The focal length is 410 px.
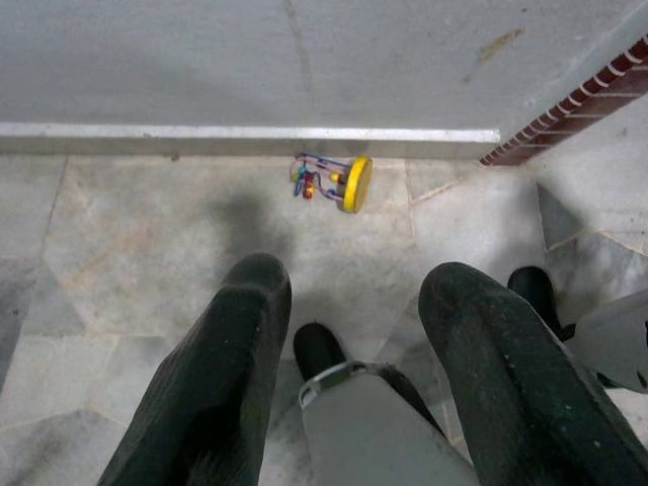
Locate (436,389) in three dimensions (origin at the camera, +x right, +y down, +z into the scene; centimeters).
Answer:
(16.5, 22.5, 63.2)

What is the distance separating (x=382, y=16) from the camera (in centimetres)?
31.6

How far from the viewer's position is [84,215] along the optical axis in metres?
0.65

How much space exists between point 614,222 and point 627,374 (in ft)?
1.24

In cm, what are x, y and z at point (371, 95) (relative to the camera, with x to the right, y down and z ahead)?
(4.6, -16.2, 45.4)

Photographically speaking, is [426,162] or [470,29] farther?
[426,162]

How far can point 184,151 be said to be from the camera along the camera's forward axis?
644 mm

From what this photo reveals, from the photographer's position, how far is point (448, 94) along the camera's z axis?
44.9cm

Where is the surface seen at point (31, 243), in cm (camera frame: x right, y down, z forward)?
(-47.0, 0.1, 64.7)

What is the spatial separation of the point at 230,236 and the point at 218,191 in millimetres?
74

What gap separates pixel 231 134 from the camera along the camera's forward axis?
0.58m

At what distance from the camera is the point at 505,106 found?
48.1 centimetres

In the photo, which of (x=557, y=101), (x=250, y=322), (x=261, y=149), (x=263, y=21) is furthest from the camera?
(x=261, y=149)

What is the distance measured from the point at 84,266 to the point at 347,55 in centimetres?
52.9

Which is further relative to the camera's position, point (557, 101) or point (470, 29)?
point (557, 101)

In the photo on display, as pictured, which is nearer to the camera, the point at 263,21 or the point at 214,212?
the point at 263,21

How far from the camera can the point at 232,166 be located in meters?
0.66

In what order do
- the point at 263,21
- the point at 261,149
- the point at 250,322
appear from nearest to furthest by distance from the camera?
the point at 250,322 → the point at 263,21 → the point at 261,149

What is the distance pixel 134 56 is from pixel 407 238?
1.440 ft

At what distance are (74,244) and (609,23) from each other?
723 mm

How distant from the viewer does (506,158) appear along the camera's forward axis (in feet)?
2.02

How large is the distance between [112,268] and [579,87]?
662 mm

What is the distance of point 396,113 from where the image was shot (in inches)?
20.07
